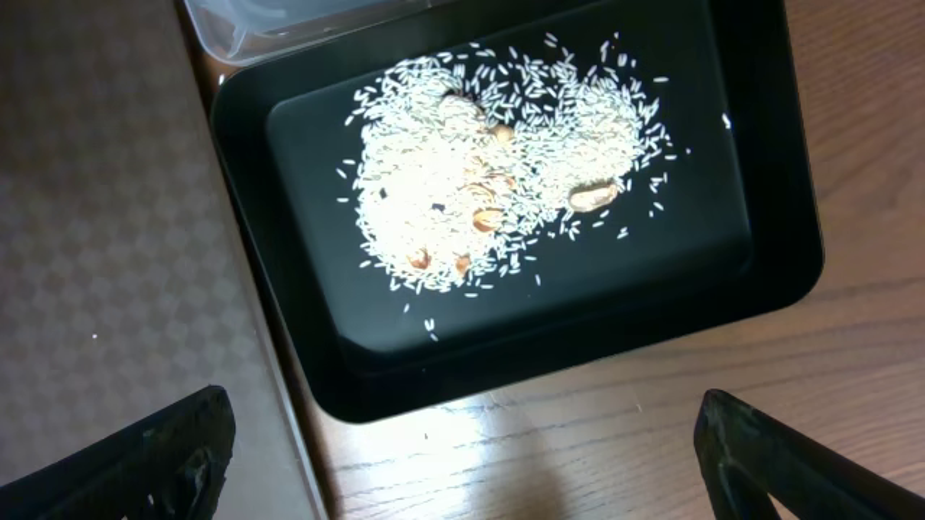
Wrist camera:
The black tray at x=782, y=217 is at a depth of 248 millimeters.
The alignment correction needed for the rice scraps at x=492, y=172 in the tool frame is 18 millimeters to the right and 6 millimeters up.
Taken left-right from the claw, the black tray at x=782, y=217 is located 172 millimeters to the right.
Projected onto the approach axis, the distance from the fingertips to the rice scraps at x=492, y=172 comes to 184 millimeters.
